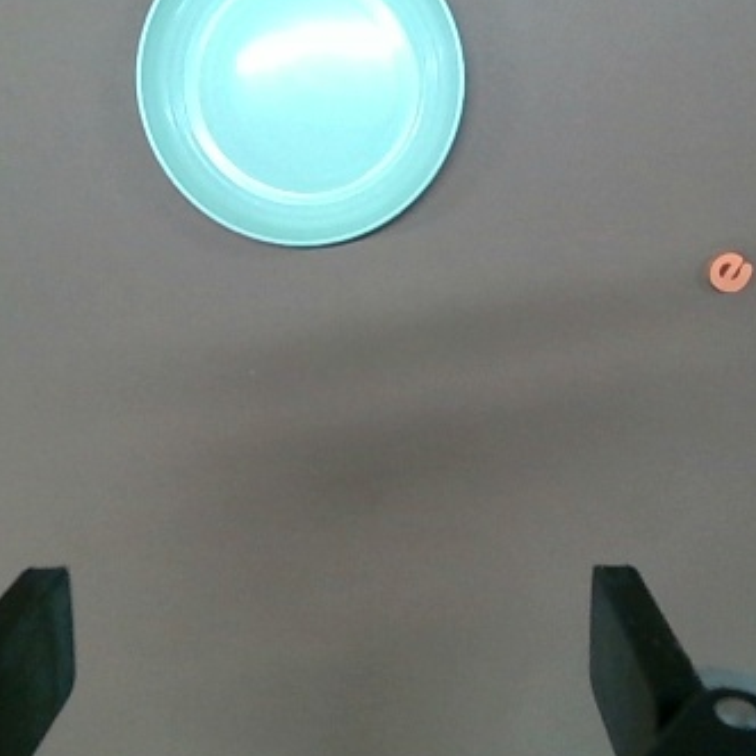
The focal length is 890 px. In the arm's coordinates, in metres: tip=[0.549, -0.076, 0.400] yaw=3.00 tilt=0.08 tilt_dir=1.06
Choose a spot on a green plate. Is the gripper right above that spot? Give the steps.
Green plate: pixel (303, 78)
Where the gripper would land: (391, 247)
Offset right in the image ≈ -0.051 m
Offset up in the image ≈ 0.107 m
Image right, in the arm's axes = (cos(yaw), sin(yaw)) = (cos(3.00), sin(3.00)) = (-0.990, 0.141)
Image up, in the arm's axes = (-sin(yaw), cos(yaw)) = (-0.141, -0.990)
Move = offset right × image right + offset up × image up = -0.051 × (-0.990, 0.141) + 0.107 × (-0.141, -0.990) = (0.035, -0.113) m
New position = tip + move = (0.549, -0.076) + (0.035, -0.113) = (0.584, -0.189) m
Distance to move = √(0.035² + (-0.113)²) = 0.118 m
Lined up (within 0.02 m)? 0.118 ≥ 0.02, so no
